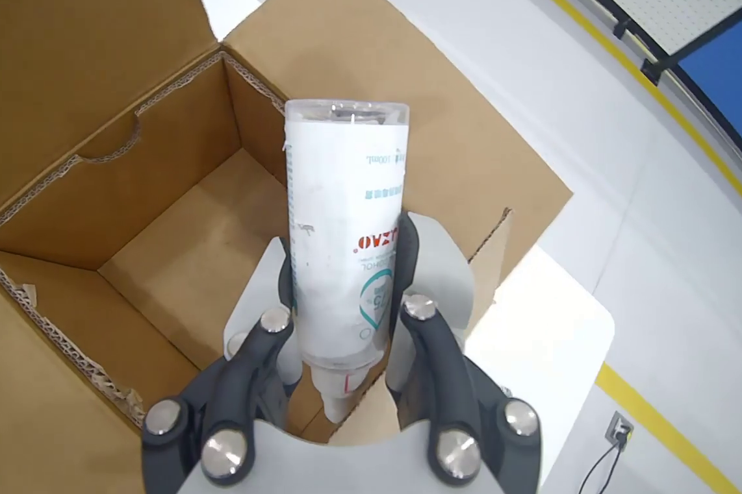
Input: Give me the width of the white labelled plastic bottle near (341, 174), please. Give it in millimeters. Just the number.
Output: 36
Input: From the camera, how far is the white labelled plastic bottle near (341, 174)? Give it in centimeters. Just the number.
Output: 9.4
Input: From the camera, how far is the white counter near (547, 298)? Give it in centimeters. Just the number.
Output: 45.1
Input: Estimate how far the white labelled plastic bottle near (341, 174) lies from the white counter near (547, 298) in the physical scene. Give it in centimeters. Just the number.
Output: 46.7
